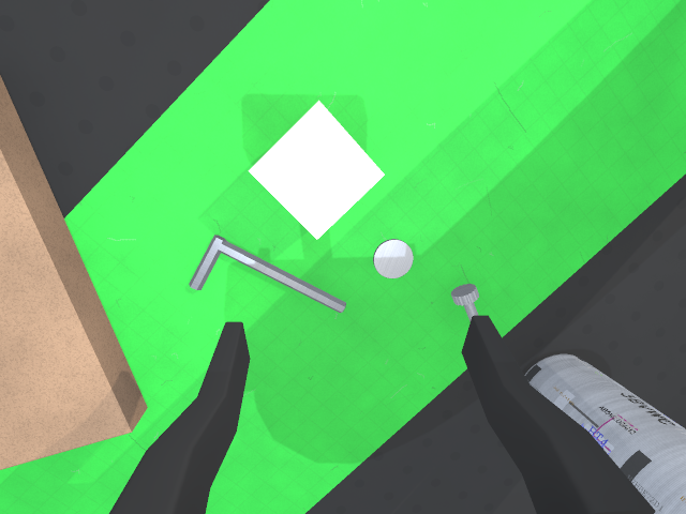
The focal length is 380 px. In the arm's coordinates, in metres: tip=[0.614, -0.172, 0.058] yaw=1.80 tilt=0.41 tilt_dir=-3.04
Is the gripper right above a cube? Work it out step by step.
Cube: pixel (316, 170)
Where the gripper would land: (334, 267)
Offset right in the picture ~ -0.010 m
Offset up in the picture ~ 0.053 m
Picture right, in the arm's axes = (cos(yaw), sin(yaw)) = (cos(1.80), sin(1.80)) = (-0.227, 0.974)
Picture up, in the arm's axes = (-sin(yaw), cos(yaw)) = (-0.974, -0.227)
Move = offset right * picture right + offset up * picture up = -0.010 * (-0.227, 0.974) + 0.053 * (-0.974, -0.227) = (-0.049, -0.022) m
New position = tip + move = (0.614, -0.172) + (-0.049, -0.022) = (0.565, -0.194) m
Length of the move = sqrt((-0.049)**2 + (-0.022)**2) = 0.054 m
Lined up (within 0.02 m)? 0.054 >= 0.02, so no
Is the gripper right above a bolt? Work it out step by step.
Bolt: pixel (466, 298)
Where the gripper would land: (334, 267)
Offset right in the picture ~ 0.071 m
Offset up in the picture ~ -0.017 m
Picture right, in the arm's axes = (cos(yaw), sin(yaw)) = (cos(1.80), sin(1.80)) = (-0.227, 0.974)
Picture up, in the arm's axes = (-sin(yaw), cos(yaw)) = (-0.974, -0.227)
Move = offset right * picture right + offset up * picture up = 0.071 * (-0.227, 0.974) + (-0.017) * (-0.974, -0.227) = (0.000, 0.073) m
New position = tip + move = (0.614, -0.172) + (0.000, 0.073) = (0.614, -0.099) m
Length of the move = sqrt(0.000**2 + 0.073**2) = 0.073 m
Lined up (within 0.02 m)? 0.073 >= 0.02, so no
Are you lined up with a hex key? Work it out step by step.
Hex key: pixel (262, 268)
Where the gripper would land: (334, 267)
Offset right in the picture ~ -0.040 m
Offset up in the picture ~ 0.002 m
Picture right, in the arm's axes = (cos(yaw), sin(yaw)) = (cos(1.80), sin(1.80)) = (-0.227, 0.974)
Picture up, in the arm's axes = (-sin(yaw), cos(yaw)) = (-0.974, -0.227)
Move = offset right * picture right + offset up * picture up = -0.040 * (-0.227, 0.974) + 0.002 * (-0.974, -0.227) = (0.007, -0.039) m
New position = tip + move = (0.614, -0.172) + (0.007, -0.039) = (0.621, -0.211) m
Length of the move = sqrt(0.007**2 + (-0.039)**2) = 0.040 m
Lined up (within 0.02 m)? 0.040 >= 0.02, so no
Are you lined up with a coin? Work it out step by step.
Coin: pixel (392, 258)
Where the gripper would land: (334, 267)
Offset right in the picture ~ 0.032 m
Offset up in the picture ~ 0.004 m
Picture right, in the arm's axes = (cos(yaw), sin(yaw)) = (cos(1.80), sin(1.80)) = (-0.227, 0.974)
Picture up, in the arm's axes = (-sin(yaw), cos(yaw)) = (-0.974, -0.227)
Move = offset right * picture right + offset up * picture up = 0.032 * (-0.227, 0.974) + 0.004 * (-0.974, -0.227) = (-0.011, 0.030) m
New position = tip + move = (0.614, -0.172) + (-0.011, 0.030) = (0.603, -0.142) m
Length of the move = sqrt((-0.011)**2 + 0.030**2) = 0.032 m
Lined up (within 0.02 m)? 0.032 >= 0.02, so no
